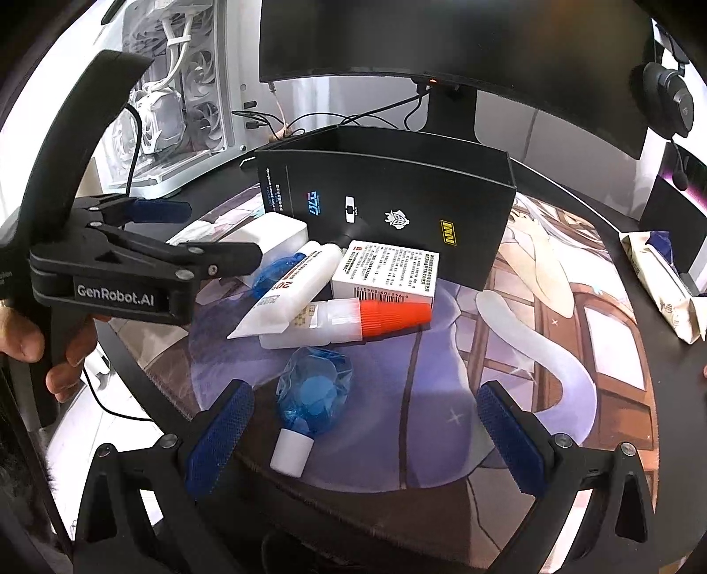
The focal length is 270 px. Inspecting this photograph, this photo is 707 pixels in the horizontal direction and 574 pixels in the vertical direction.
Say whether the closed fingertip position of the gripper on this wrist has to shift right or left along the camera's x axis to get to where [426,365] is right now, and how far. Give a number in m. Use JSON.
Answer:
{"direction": "right", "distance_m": 0.029}

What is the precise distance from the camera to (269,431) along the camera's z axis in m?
0.104

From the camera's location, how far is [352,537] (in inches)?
2.92

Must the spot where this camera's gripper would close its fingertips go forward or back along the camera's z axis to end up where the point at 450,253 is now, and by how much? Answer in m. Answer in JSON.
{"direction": "forward", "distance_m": 0.030}

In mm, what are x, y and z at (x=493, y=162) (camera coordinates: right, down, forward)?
(114, -129, 197)

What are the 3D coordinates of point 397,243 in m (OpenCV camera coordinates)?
(0.020, -0.041, 0.171)

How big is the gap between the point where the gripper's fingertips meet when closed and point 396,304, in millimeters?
41

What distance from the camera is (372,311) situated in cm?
12.8

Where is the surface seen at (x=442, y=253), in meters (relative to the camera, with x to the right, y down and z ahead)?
(0.047, -0.033, 0.161)

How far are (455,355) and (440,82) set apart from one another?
0.344 m

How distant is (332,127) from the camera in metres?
0.229

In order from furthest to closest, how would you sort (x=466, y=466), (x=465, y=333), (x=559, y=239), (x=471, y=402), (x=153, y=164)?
(x=153, y=164)
(x=559, y=239)
(x=465, y=333)
(x=471, y=402)
(x=466, y=466)

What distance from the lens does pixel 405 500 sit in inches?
3.35

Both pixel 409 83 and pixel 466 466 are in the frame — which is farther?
pixel 409 83

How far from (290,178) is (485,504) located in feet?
0.711

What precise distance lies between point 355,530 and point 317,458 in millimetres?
34

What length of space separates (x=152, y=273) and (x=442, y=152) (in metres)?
0.241

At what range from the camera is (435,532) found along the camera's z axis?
0.075 meters

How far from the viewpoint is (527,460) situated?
62 mm

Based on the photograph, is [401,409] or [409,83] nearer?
[401,409]

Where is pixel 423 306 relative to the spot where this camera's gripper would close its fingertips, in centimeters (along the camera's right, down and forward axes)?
(2.7, -3.7, 0.5)

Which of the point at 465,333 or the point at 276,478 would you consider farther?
the point at 465,333

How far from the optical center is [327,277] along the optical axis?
0.462 ft

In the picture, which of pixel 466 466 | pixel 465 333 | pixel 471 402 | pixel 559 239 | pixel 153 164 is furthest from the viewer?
pixel 153 164

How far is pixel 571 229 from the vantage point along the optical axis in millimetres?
246

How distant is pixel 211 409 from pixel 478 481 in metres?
0.107

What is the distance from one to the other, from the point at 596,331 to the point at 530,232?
126mm
